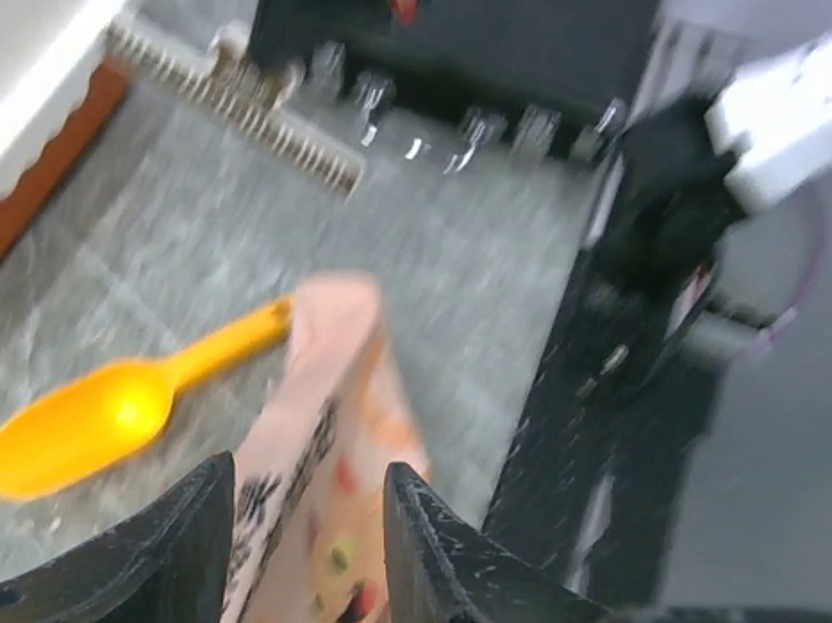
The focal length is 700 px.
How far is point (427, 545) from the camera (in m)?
0.097
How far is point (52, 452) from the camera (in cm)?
42.9
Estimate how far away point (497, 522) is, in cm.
45.7
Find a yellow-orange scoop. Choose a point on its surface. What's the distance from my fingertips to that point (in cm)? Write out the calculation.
Where the fingertips would meet: pixel (309, 473), depth ≈ 14.9 cm
Yellow-orange scoop: pixel (86, 425), depth ≈ 44.8 cm
Ahead = object depth - fingertip depth = 44.8 - 14.9 = 29.9 cm
Right of the fingertips ≈ -15.5 cm
Down from the fingertips ≈ 0.5 cm
Distance = √(ahead² + right² + down²) = √(29.9² + (-15.5)² + 0.5²) = 33.7 cm
